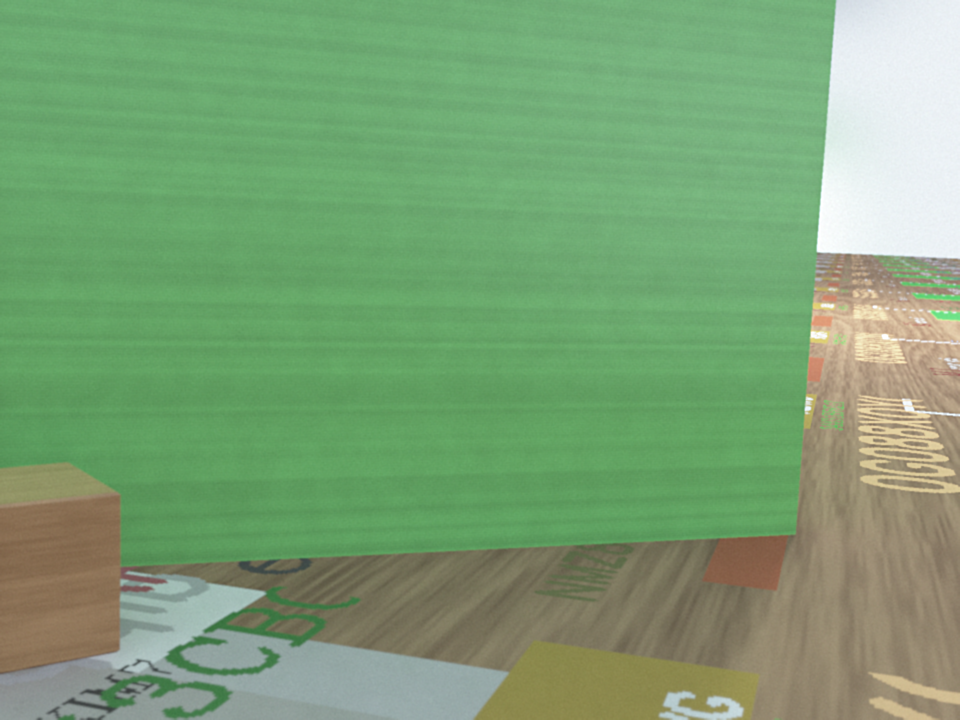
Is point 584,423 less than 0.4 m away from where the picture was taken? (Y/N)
Y
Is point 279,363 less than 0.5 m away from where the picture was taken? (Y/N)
Y
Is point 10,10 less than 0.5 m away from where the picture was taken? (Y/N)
Y
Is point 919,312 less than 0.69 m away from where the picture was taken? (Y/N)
N
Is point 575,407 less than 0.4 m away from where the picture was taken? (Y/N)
Y
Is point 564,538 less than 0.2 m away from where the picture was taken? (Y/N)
N
